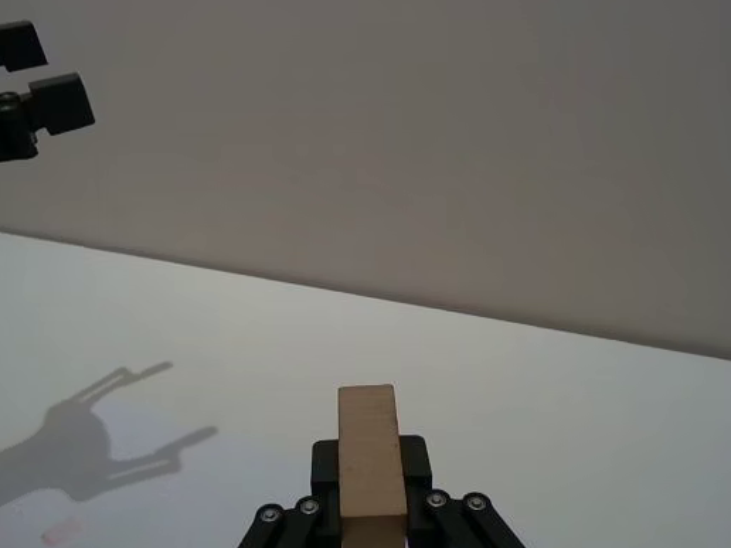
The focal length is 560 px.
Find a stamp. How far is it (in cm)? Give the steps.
Location: (371, 453)
Opposite edges: (337, 478), (404, 474)
Size in pixels = sqrt((404 - 337)^2 + (478 - 474)^2) = 67 px
Actual size ≈ 1.8 cm
Depth = focal length * actual size / size in pixels = 560 * 1.8 / 67 = 15.0 cm
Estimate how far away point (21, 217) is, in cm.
66.0
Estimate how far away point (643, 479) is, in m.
0.293
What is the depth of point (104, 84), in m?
0.505
